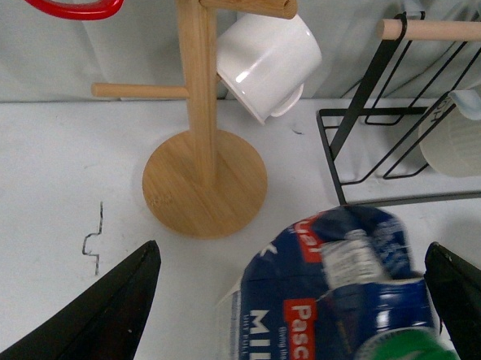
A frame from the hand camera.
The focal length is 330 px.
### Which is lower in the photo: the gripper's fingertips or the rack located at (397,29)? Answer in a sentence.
The gripper's fingertips are lower in the photo.

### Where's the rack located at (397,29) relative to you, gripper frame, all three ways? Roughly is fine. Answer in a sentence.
The rack located at (397,29) is 9 centimeters to the right, 5 centimeters up and 17 centimeters forward.

